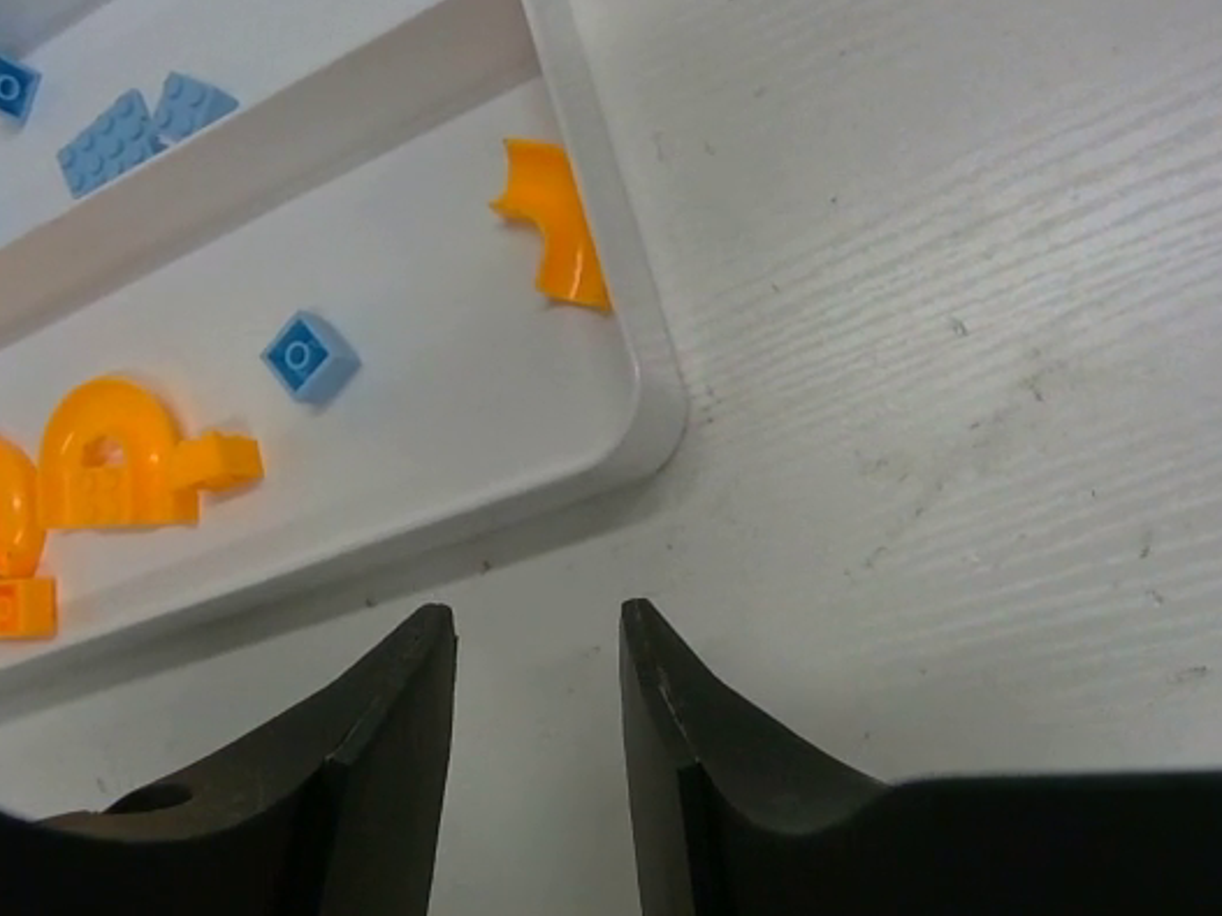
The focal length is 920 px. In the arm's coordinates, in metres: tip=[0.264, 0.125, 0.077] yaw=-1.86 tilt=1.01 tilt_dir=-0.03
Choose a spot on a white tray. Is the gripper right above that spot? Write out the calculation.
White tray: pixel (499, 404)
Spot straight below the gripper: (642, 609)
Offset right in the image ≈ -0.032 m
Offset up in the image ≈ 0.047 m
Image right, in the arm's axes = (cos(yaw), sin(yaw)) = (cos(-1.86), sin(-1.86)) = (-0.285, -0.958)
Image up, in the arm's axes = (-sin(yaw), cos(yaw)) = (0.958, -0.285)
Move = offset right × image right + offset up × image up = -0.032 × (-0.285, -0.958) + 0.047 × (0.958, -0.285) = (0.054, 0.017) m
Target = tip + move = (0.264, 0.125) + (0.054, 0.017) = (0.318, 0.142) m
Distance to move = √(0.054² + 0.017²) = 0.057 m
Lined up (within 0.02 m)? 0.057 ≥ 0.02, so no
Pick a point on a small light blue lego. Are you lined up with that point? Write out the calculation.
Small light blue lego: pixel (309, 355)
Spot straight below the gripper: (642, 609)
Offset right in the image ≈ -0.074 m
Offset up in the image ≈ 0.060 m
Image right, in the arm's axes = (cos(yaw), sin(yaw)) = (cos(-1.86), sin(-1.86)) = (-0.285, -0.958)
Image up, in the arm's axes = (-sin(yaw), cos(yaw)) = (0.958, -0.285)
Move = offset right × image right + offset up × image up = -0.074 × (-0.285, -0.958) + 0.060 × (0.958, -0.285) = (0.079, 0.054) m
Target = tip + move = (0.264, 0.125) + (0.079, 0.054) = (0.343, 0.179) m
Distance to move = √(0.079² + 0.054²) = 0.096 m
Lined up (within 0.02 m)? 0.096 ≥ 0.02, so no
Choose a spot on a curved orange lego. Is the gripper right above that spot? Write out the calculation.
Curved orange lego: pixel (541, 195)
Spot straight below the gripper: (642, 609)
Offset right in the image ≈ -0.017 m
Offset up in the image ≈ 0.091 m
Image right, in the arm's axes = (cos(yaw), sin(yaw)) = (cos(-1.86), sin(-1.86)) = (-0.285, -0.958)
Image up, in the arm's axes = (-sin(yaw), cos(yaw)) = (0.958, -0.285)
Move = offset right × image right + offset up × image up = -0.017 × (-0.285, -0.958) + 0.091 × (0.958, -0.285) = (0.092, -0.010) m
Target = tip + move = (0.264, 0.125) + (0.092, -0.010) = (0.356, 0.115) m
Distance to move = √(0.092² + (-0.010)²) = 0.093 m
Lined up (within 0.02 m)? 0.093 ≥ 0.02, so no
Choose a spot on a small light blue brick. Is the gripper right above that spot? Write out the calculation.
Small light blue brick: pixel (117, 142)
Spot straight below the gripper: (642, 609)
Offset right in the image ≈ -0.141 m
Offset up in the image ≈ 0.127 m
Image right, in the arm's axes = (cos(yaw), sin(yaw)) = (cos(-1.86), sin(-1.86)) = (-0.285, -0.958)
Image up, in the arm's axes = (-sin(yaw), cos(yaw)) = (0.958, -0.285)
Move = offset right × image right + offset up × image up = -0.141 × (-0.285, -0.958) + 0.127 × (0.958, -0.285) = (0.162, 0.099) m
Target = tip + move = (0.264, 0.125) + (0.162, 0.099) = (0.426, 0.224) m
Distance to move = √(0.162² + 0.099²) = 0.190 m
Lined up (within 0.02 m)? 0.190 ≥ 0.02, so no
